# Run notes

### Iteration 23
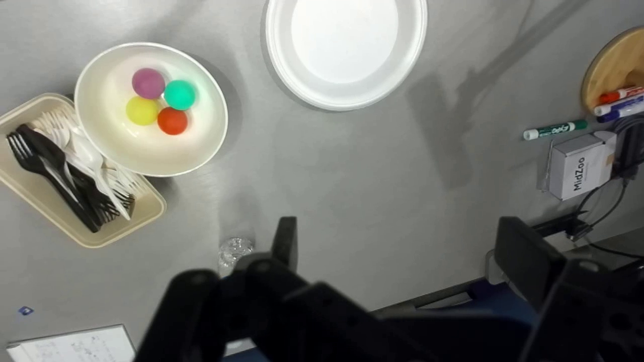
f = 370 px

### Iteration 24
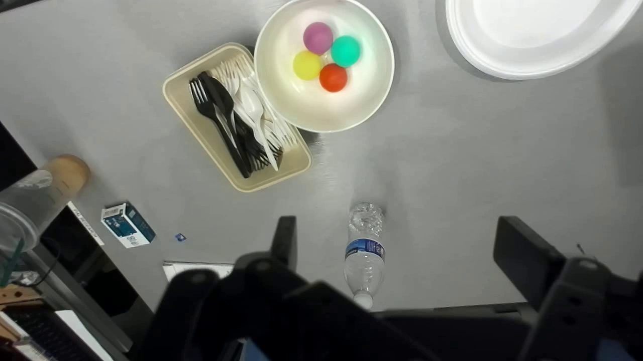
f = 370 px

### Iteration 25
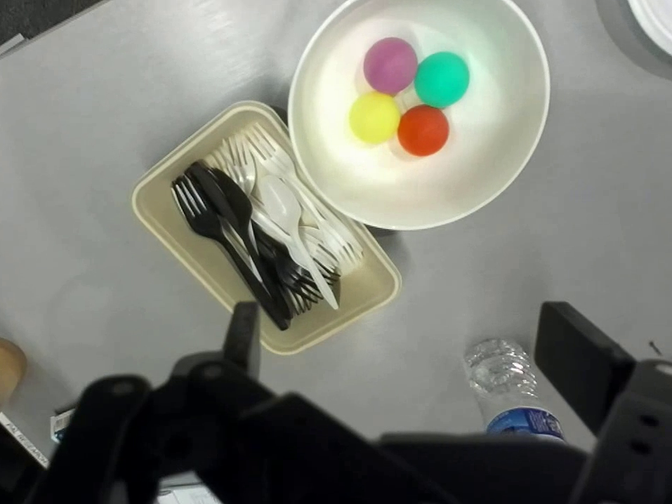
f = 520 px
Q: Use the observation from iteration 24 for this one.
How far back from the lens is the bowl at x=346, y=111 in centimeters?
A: The depth is 52.0 centimetres.
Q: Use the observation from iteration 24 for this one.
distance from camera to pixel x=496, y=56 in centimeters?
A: The depth is 48.7 centimetres.
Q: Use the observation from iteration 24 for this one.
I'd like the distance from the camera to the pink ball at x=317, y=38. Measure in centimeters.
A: Somewhere near 47.1 centimetres.
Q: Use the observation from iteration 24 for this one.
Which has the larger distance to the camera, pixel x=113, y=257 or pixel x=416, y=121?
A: It's pixel x=113, y=257.
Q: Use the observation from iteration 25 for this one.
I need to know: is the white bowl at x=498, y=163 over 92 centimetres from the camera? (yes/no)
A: no
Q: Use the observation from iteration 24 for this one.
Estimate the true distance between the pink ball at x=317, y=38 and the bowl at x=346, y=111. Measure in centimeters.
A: Approximately 10.6 centimetres.
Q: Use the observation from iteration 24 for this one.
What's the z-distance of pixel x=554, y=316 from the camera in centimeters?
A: Its depth is about 8.6 centimetres.
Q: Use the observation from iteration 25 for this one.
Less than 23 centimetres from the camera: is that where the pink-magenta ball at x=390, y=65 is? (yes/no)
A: no
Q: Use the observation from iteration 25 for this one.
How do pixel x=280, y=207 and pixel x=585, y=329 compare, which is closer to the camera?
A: Pixel x=585, y=329 is closer to the camera.
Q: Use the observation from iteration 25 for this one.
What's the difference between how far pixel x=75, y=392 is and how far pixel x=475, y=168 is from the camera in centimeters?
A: Pixel x=75, y=392 is 17.4 centimetres farther back.
